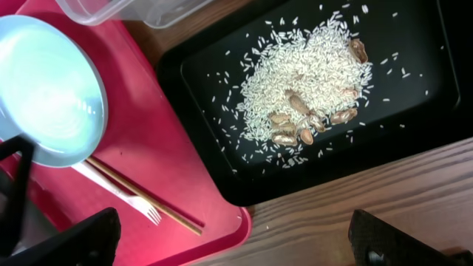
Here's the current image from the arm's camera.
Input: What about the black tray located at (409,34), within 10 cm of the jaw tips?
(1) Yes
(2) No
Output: (2)
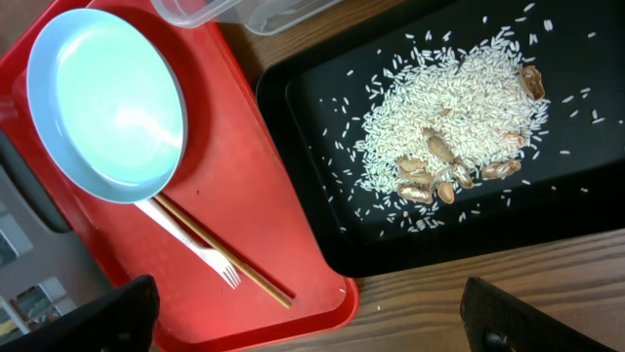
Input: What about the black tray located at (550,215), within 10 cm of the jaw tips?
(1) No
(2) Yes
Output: (1)
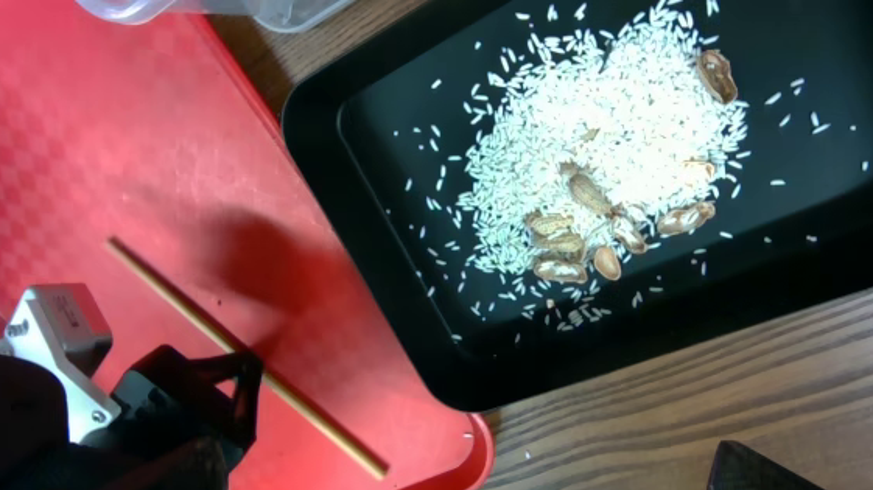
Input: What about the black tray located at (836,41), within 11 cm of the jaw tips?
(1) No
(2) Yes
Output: (1)
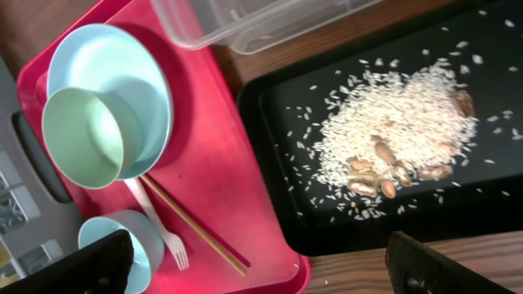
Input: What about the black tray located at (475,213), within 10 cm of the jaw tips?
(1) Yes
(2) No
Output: (2)
